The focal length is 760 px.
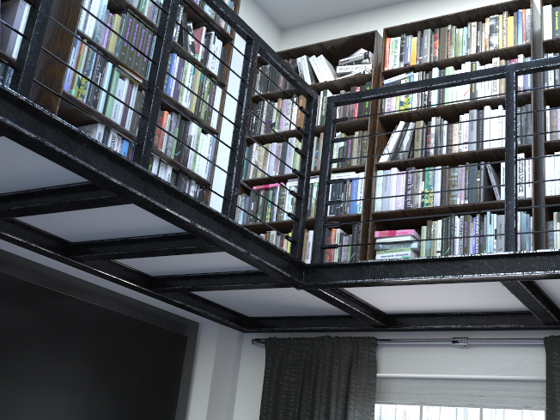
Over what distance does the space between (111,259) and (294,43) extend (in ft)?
7.95

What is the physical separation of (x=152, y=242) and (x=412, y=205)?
146 centimetres

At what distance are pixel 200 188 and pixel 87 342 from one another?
927 millimetres

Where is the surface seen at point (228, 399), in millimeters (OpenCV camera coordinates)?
(-292, 1072, 4333)

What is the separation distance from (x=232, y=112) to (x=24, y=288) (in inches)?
69.7

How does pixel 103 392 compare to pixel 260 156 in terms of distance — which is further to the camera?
pixel 260 156

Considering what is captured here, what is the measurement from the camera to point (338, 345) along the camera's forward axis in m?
4.06

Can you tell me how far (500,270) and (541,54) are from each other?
57.8 inches

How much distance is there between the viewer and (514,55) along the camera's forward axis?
398 centimetres

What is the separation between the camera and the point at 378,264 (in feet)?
10.3

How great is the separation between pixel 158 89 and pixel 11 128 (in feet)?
2.12

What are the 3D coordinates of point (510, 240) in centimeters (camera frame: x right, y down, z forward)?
(88, 12, 289)

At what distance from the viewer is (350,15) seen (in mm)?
4954

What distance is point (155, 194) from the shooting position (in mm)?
2543

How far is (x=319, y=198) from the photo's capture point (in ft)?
11.2

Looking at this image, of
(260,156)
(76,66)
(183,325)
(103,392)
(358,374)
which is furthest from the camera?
(260,156)

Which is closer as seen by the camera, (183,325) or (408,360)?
(408,360)

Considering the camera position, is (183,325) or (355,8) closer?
(183,325)

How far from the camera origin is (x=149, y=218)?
9.51 feet

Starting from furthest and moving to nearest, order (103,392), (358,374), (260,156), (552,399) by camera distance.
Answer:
(260,156) → (358,374) → (103,392) → (552,399)

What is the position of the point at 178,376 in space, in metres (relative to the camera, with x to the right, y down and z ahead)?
(-0.55, 0.90, 4.16)

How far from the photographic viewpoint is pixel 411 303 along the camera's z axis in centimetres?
373

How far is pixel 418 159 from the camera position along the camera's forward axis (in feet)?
13.1
